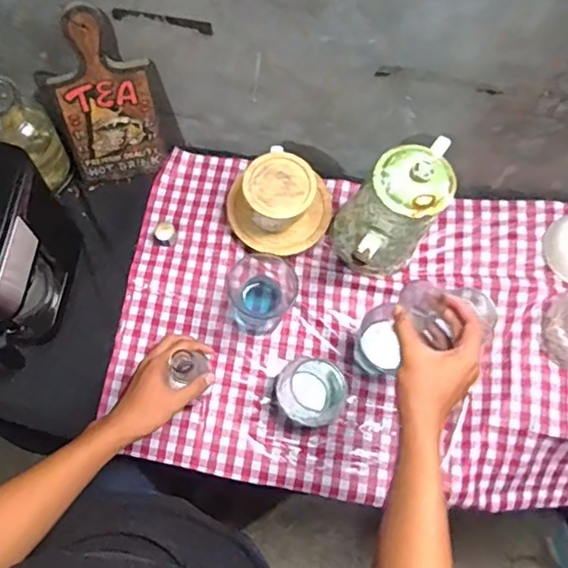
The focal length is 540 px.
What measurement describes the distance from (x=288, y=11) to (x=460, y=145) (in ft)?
1.105

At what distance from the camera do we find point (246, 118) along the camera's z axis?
0.804m

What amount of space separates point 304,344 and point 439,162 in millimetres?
308

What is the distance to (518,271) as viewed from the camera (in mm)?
857

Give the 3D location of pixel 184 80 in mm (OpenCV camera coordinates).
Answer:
(-143, -287, 748)

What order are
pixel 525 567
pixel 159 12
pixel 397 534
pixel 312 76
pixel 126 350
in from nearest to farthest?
pixel 397 534, pixel 159 12, pixel 312 76, pixel 126 350, pixel 525 567

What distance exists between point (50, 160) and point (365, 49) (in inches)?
19.58

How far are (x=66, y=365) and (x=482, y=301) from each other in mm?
626

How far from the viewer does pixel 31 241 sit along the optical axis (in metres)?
0.621

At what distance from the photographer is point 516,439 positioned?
0.786 m

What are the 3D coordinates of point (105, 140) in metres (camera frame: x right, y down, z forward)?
(-0.274, -0.219, 0.791)

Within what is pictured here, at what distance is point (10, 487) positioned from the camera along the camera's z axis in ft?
1.446

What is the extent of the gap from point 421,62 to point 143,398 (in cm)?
50.9

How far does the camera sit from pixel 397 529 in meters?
0.474

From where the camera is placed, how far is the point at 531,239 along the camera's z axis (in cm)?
86.9

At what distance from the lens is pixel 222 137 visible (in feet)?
2.867

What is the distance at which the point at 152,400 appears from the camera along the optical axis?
0.584 metres

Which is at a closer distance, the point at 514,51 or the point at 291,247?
the point at 514,51

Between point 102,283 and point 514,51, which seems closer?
point 514,51

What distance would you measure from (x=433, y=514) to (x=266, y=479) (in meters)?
0.320

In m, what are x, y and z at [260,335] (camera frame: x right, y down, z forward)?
(-0.040, 0.076, 0.809)

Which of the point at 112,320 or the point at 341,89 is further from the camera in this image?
the point at 112,320

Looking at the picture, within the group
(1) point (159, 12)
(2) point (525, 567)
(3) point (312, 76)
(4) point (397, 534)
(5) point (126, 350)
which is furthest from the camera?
(2) point (525, 567)
